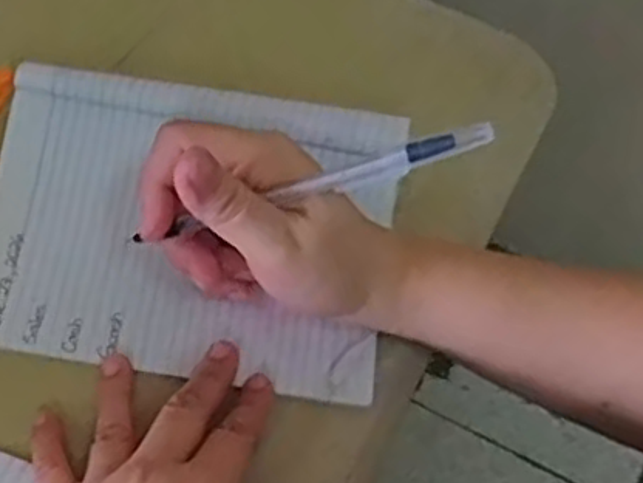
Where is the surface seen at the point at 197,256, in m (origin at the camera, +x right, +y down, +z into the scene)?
(-0.055, 0.007, 0.394)

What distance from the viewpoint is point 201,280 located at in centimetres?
39.7

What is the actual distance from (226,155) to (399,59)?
0.682 ft

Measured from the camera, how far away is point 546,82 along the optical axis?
21.85 inches

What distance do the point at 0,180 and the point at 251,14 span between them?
0.184m

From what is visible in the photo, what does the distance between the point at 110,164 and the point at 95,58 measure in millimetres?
101

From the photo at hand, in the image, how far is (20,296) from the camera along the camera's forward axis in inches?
16.17

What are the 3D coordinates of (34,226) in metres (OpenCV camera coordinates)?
(-0.141, -0.008, 0.430)

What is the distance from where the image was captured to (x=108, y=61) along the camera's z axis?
0.522 meters

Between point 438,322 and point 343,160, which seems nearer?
point 438,322

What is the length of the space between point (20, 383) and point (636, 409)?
10.75 inches

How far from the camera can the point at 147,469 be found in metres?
0.328

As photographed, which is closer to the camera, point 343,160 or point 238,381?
point 238,381

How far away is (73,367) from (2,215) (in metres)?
0.088

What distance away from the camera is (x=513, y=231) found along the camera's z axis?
1.342 meters

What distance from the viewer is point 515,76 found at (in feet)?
1.804

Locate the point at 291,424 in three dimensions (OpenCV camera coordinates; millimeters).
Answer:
(-14, 83, 402)

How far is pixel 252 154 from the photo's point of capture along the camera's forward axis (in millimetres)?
378

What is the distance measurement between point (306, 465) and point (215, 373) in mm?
58

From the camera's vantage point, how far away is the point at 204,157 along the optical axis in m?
0.346
